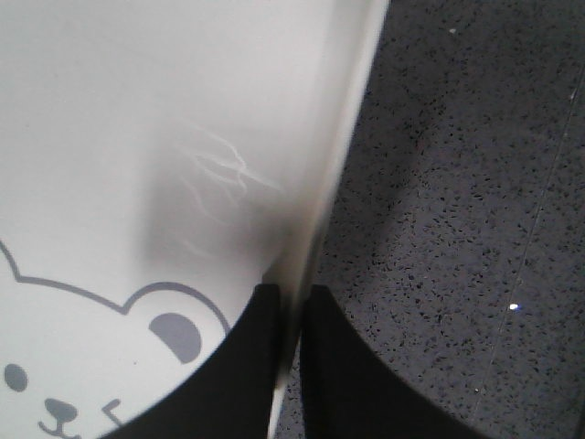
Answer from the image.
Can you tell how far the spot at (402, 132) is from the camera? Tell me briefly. About 26.3 cm.
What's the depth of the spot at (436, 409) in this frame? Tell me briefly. Maybe 6.5 cm.
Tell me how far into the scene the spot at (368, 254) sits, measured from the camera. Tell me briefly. Looks like 26.1 cm.
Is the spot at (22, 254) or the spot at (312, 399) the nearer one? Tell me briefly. Pretty sure it's the spot at (312, 399).
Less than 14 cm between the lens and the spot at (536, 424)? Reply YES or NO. NO
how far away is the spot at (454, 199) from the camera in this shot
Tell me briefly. Estimated at 26.1 cm.
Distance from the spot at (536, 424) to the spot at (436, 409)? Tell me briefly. Close to 24.5 cm.
